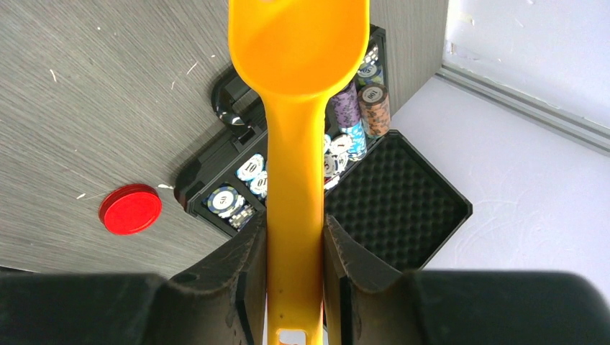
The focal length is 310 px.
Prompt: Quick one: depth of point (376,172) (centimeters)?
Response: 56.7 centimeters

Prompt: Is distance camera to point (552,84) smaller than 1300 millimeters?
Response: yes

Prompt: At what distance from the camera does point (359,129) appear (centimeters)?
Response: 46.1 centimeters

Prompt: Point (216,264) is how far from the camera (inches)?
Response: 3.4 inches

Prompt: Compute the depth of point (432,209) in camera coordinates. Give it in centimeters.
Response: 55.3 centimeters

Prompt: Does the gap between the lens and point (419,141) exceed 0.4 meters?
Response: yes

